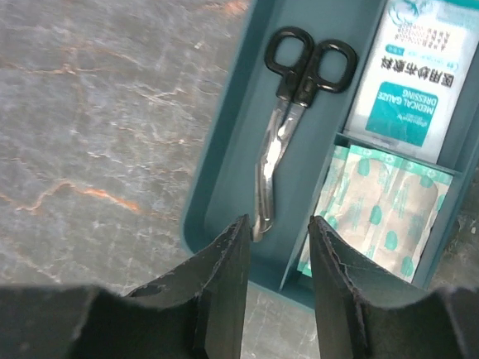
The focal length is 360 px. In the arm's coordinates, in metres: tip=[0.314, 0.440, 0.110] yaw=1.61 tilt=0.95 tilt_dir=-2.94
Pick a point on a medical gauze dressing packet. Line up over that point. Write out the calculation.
Medical gauze dressing packet: pixel (437, 11)
Spot straight below the gripper: (313, 212)
Offset right in the picture ≈ 0.078 m
Offset up in the picture ≈ 0.119 m
Picture right, in the arm's axes = (cos(yaw), sin(yaw)) = (cos(1.61), sin(1.61)) = (-0.039, 0.999)
Picture up, in the arm's axes = (-sin(yaw), cos(yaw)) = (-0.999, -0.039)
Move = offset right × picture right + offset up × picture up = 0.078 × (-0.039, 0.999) + 0.119 × (-0.999, -0.039) = (-0.122, 0.073) m
Goal = tip + move = (0.314, 0.440) + (-0.122, 0.073) = (0.192, 0.513) m
Distance to move = √((-0.122)² + 0.073²) = 0.142 m
Lined up already (within 0.02 m)? 0.142 ≥ 0.02, so no
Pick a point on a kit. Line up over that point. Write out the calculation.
Kit: pixel (373, 65)
Spot straight below the gripper: (313, 212)
Offset right in the picture ≈ 0.041 m
Offset up in the picture ≈ 0.090 m
Picture right, in the arm's axes = (cos(yaw), sin(yaw)) = (cos(1.61), sin(1.61)) = (-0.039, 0.999)
Picture up, in the arm's axes = (-sin(yaw), cos(yaw)) = (-0.999, -0.039)
Move = offset right × picture right + offset up × picture up = 0.041 × (-0.039, 0.999) + 0.090 × (-0.999, -0.039) = (-0.092, 0.037) m
Goal = tip + move = (0.314, 0.440) + (-0.092, 0.037) = (0.222, 0.477) m
Distance to move = √((-0.092)² + 0.037²) = 0.099 m
Lined up already (within 0.02 m)? 0.099 ≥ 0.02, so no
